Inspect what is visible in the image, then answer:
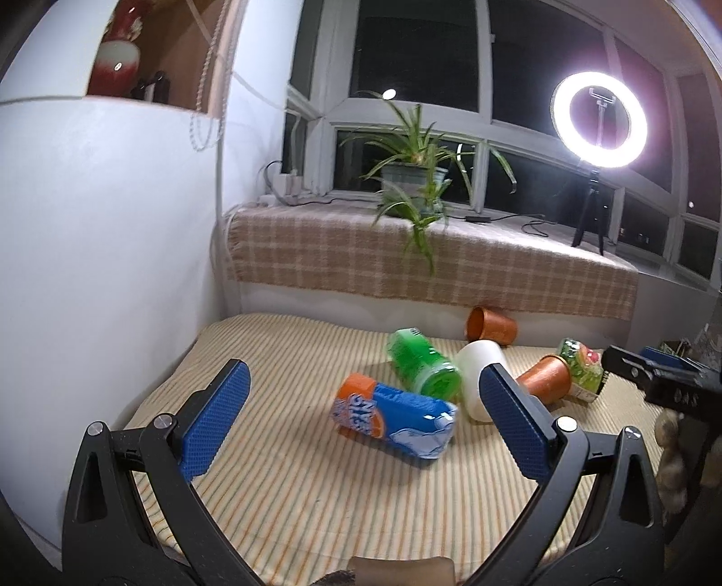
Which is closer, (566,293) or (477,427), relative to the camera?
(477,427)

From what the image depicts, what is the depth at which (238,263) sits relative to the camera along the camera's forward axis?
0.519 m

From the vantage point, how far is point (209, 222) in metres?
0.475

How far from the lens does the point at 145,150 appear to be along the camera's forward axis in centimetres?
26.8

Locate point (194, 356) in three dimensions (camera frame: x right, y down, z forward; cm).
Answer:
(-27.4, 11.3, 38.6)

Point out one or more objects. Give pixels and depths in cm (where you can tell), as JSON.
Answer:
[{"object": "ring light", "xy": [598, 120]}, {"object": "potted plant", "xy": [415, 176], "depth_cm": 53.9}, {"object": "checked blanket", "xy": [466, 268], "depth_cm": 47.2}, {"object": "white wall", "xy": [113, 248]}, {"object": "white cup", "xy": [476, 379]}, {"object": "orange cup", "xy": [544, 379], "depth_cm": 29.7}]

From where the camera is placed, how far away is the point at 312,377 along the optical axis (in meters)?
0.373

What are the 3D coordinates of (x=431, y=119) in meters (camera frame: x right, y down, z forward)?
(0.303, -0.735, 1.030)

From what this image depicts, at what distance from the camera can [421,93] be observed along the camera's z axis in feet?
3.312

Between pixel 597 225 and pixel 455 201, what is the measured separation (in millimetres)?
887

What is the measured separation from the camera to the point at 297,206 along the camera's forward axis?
0.631 m

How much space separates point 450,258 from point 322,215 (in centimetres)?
24.9

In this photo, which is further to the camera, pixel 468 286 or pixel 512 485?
pixel 468 286

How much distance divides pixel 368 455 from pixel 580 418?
320 mm

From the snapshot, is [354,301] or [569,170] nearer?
[354,301]

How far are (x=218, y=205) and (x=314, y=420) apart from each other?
0.438m

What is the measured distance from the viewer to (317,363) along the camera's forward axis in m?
0.405

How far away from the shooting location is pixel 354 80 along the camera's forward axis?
1.009m
